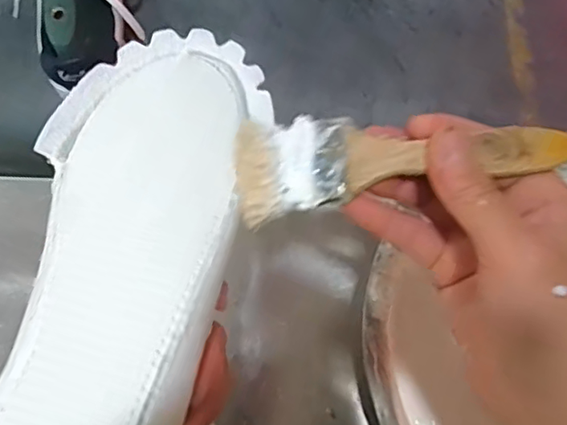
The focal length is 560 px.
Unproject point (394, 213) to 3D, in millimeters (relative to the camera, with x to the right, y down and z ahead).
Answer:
(49, 0, 243)

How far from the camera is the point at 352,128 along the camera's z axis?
23.2 centimetres

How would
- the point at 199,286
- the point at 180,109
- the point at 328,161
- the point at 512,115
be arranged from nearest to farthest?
the point at 328,161 < the point at 199,286 < the point at 180,109 < the point at 512,115

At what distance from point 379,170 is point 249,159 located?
0.054m

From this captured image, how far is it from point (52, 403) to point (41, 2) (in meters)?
0.474

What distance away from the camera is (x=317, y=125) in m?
0.233

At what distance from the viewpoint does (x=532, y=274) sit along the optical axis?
0.642ft

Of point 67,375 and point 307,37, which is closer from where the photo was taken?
point 67,375

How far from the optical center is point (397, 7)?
644 mm

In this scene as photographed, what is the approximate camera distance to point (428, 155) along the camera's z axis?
0.225m

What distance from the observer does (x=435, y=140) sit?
0.726 ft

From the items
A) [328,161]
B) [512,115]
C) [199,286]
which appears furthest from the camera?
[512,115]

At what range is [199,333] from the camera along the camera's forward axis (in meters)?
0.267

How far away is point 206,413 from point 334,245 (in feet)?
0.842

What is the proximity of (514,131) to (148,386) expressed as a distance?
185 mm

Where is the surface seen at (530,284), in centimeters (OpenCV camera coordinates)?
(8.7, 2.5, 19.6)

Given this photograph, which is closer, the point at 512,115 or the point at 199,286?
the point at 199,286

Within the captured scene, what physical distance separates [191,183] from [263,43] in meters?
0.412

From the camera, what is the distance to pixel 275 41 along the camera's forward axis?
642mm

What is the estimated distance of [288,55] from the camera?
63.5cm

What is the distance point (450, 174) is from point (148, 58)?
0.657 ft

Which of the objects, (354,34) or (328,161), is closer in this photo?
(328,161)

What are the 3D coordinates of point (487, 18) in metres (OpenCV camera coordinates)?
(0.244, -0.232, 0.639)
